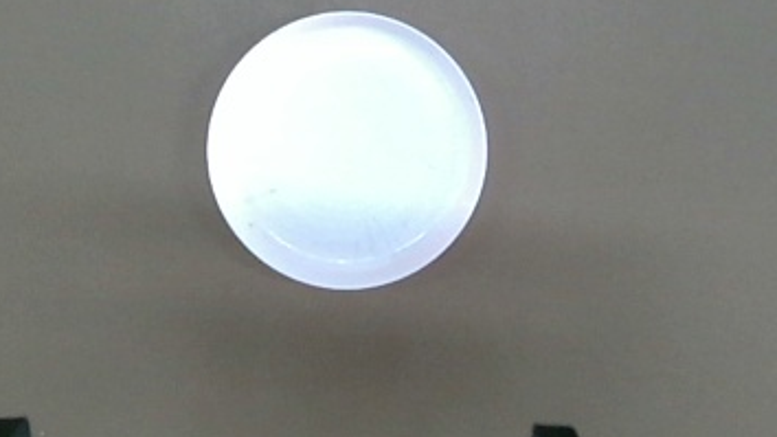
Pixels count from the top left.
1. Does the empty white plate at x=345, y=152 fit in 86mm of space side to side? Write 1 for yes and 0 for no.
0
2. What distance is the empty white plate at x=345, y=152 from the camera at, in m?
Roughly 0.572m.
